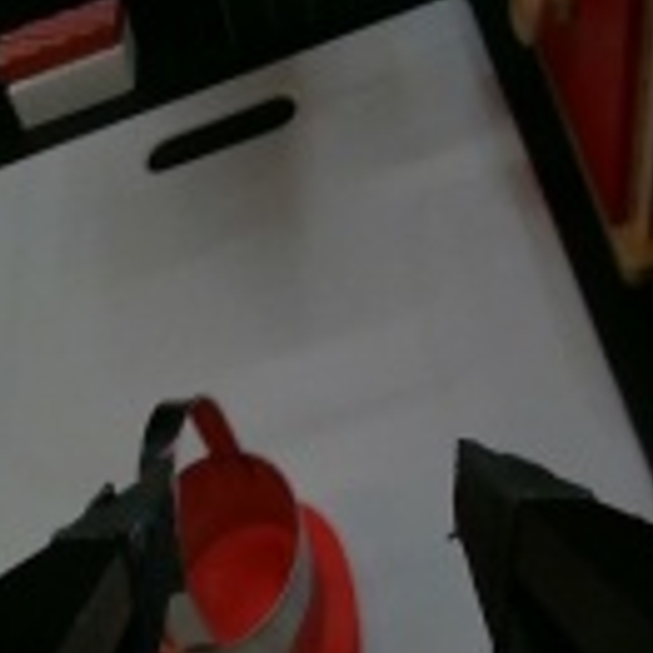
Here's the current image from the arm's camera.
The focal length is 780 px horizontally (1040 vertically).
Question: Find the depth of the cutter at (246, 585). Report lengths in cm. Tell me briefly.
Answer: Close to 24.9 centimetres.

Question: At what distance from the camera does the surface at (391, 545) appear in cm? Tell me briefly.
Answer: Estimated at 25.6 centimetres.

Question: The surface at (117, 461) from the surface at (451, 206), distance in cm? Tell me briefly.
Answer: About 15.7 centimetres apart.

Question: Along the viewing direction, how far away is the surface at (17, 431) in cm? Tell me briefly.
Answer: It's roughly 31.9 centimetres from the lens.

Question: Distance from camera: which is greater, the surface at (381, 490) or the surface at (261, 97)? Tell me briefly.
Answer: That would be the surface at (261, 97).

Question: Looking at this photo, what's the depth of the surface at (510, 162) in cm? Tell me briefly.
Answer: 33.7 centimetres, roughly.

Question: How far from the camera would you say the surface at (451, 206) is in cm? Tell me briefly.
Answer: It's about 33.1 centimetres away.

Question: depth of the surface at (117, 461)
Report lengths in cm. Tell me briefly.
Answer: Around 29.9 centimetres.

